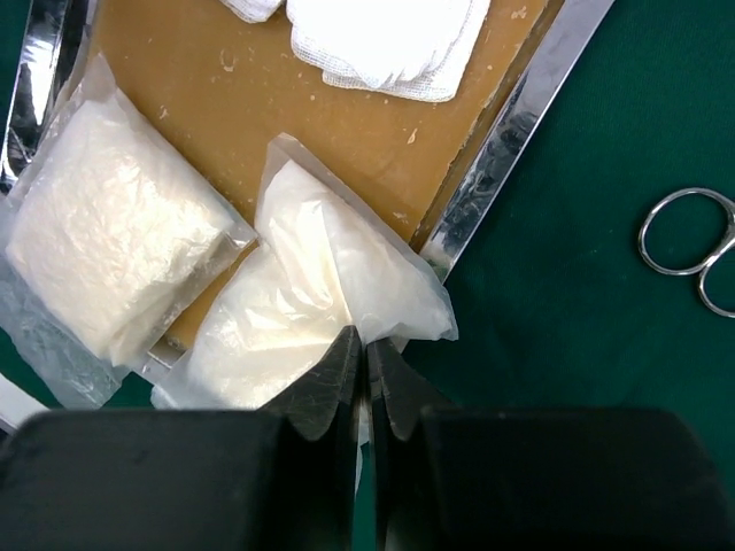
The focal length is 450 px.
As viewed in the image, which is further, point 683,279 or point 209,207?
point 209,207

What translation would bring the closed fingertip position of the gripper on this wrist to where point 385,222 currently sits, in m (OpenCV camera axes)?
(0.010, -0.038, 0.018)

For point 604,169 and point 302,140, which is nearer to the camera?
point 604,169

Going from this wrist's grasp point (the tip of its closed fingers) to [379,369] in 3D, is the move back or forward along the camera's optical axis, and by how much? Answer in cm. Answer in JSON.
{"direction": "back", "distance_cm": 4.6}

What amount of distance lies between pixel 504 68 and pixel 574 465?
0.14 m

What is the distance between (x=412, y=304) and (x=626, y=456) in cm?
11.1

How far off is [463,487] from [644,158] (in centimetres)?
14.9

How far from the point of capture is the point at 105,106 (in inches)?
6.88

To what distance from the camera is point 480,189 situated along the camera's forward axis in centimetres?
14.6

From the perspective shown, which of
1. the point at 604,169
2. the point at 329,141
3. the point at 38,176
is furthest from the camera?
the point at 38,176

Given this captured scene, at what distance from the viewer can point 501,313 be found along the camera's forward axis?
166 mm

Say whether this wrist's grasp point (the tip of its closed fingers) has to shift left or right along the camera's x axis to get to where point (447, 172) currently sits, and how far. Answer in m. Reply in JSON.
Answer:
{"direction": "right", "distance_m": 0.032}

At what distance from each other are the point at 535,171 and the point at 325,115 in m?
0.08

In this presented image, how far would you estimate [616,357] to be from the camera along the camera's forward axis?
15.9 centimetres

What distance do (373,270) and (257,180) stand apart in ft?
0.22

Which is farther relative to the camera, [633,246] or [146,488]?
[633,246]

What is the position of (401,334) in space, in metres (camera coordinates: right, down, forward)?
(0.011, 0.019, 0.141)

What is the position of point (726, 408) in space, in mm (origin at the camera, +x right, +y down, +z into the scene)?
(123, 46, 153)

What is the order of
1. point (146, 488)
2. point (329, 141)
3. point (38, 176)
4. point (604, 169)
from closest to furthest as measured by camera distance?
point (146, 488) < point (604, 169) < point (329, 141) < point (38, 176)

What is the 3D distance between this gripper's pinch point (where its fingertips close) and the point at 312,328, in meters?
0.02

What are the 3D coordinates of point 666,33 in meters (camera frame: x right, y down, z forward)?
(0.090, -0.072, 0.133)

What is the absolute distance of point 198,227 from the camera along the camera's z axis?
0.564 feet

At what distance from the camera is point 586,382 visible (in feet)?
0.54

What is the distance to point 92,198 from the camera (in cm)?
17.8

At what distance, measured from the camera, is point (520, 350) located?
0.550 ft

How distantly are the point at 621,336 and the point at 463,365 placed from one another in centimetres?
5.6

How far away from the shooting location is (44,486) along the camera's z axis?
0.03m
